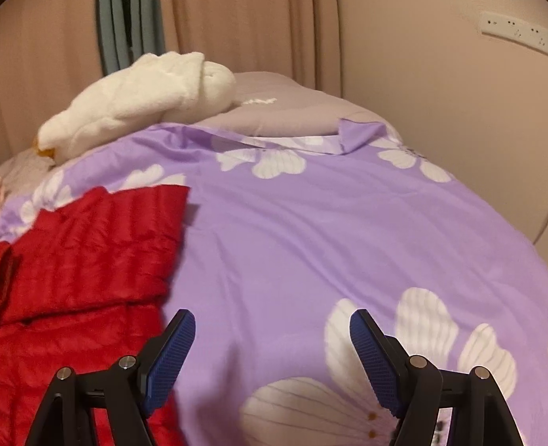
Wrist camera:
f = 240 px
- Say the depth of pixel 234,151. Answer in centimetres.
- 43.9 cm, roughly.
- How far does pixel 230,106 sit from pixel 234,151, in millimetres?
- That's roughly 206 mm.
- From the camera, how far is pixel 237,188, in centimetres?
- Pixel 237,188 sits about 34.6 cm away.
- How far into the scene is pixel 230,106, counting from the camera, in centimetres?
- Its depth is about 55.9 cm.
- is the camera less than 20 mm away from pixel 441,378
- no
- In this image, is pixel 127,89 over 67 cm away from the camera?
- no
